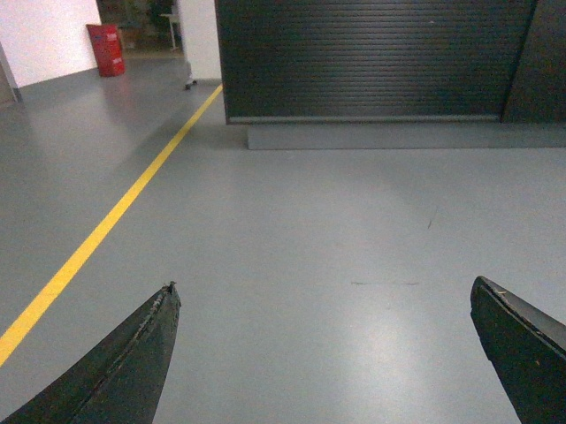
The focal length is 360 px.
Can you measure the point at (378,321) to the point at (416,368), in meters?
0.139 meters

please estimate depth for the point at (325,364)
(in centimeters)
75.4 centimeters

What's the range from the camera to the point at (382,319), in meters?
0.852 meters

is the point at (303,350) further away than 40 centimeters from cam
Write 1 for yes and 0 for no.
1

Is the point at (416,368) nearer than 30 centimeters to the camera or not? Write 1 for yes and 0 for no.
0

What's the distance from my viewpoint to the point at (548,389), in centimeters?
7.3 centimeters

